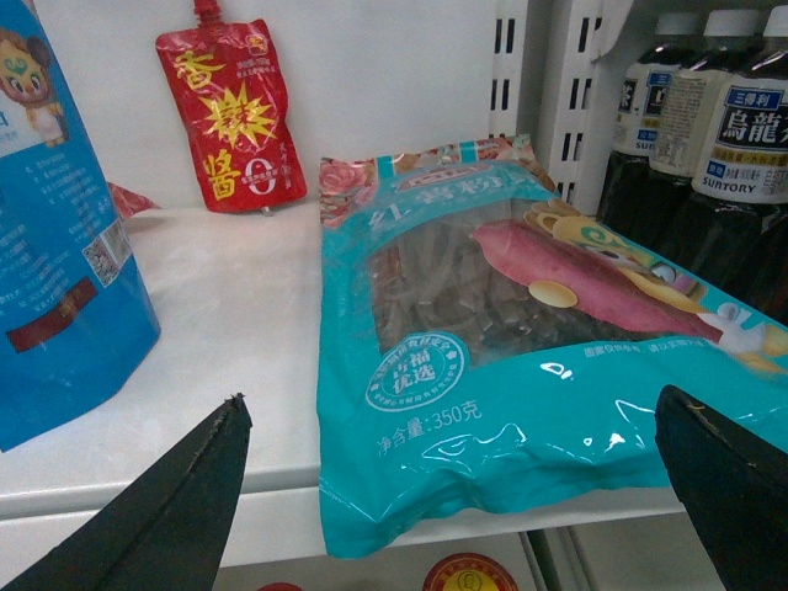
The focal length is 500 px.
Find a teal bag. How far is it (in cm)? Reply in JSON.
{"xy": [493, 357], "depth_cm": 19.1}
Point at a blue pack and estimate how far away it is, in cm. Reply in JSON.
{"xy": [62, 246], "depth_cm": 20.6}
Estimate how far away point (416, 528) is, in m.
0.181
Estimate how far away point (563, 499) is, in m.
0.165
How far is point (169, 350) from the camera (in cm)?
26.1
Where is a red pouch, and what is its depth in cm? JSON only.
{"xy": [235, 117], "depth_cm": 41.2}
